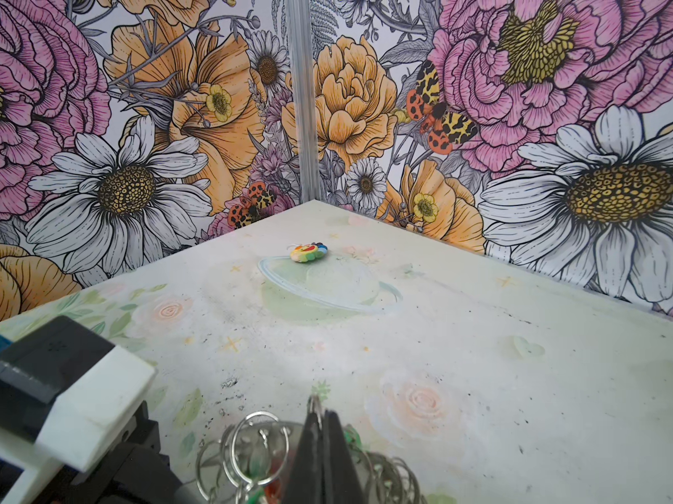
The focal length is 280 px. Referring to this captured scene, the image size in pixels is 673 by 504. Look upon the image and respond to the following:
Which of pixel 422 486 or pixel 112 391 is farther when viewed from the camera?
pixel 422 486

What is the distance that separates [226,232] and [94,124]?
0.32 metres

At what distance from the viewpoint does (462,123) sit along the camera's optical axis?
0.53 meters

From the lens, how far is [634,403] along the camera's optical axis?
0.967 ft

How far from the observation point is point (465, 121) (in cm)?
52.3

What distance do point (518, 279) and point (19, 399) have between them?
55.5 cm

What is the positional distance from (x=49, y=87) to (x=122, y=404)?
57.5 centimetres

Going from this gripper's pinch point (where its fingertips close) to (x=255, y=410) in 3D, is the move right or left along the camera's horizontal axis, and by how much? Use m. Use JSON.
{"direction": "left", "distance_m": 0.081}

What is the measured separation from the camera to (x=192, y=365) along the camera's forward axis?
1.112ft

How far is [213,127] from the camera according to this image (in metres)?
0.62

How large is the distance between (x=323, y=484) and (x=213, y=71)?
2.335 ft

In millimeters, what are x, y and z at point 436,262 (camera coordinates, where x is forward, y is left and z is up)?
(524, -180, -20)

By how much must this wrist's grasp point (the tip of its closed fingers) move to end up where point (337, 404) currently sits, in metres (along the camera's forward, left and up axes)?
(0.203, -0.007, -0.098)

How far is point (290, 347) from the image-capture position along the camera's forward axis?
0.36m

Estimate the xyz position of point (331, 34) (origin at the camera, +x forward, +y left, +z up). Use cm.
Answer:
(65.6, 1.3, 45.3)

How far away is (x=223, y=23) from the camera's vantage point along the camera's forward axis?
0.58 metres

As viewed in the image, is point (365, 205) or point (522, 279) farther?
point (365, 205)

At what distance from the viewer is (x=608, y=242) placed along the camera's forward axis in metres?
0.44

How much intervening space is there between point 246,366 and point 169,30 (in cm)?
57.6

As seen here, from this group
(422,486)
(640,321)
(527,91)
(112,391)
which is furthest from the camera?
(527,91)

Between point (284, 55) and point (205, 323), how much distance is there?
2.021 ft

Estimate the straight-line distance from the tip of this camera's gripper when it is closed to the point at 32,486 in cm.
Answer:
10.9

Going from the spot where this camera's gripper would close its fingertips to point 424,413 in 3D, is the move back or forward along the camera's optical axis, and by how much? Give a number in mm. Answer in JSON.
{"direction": "forward", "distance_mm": 194}

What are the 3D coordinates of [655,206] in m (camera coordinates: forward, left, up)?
(0.398, -0.417, 0.055)

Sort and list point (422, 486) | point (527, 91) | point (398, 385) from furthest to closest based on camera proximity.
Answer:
point (527, 91) → point (398, 385) → point (422, 486)

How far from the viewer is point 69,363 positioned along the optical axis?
9.6cm

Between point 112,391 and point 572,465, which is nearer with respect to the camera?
point 112,391
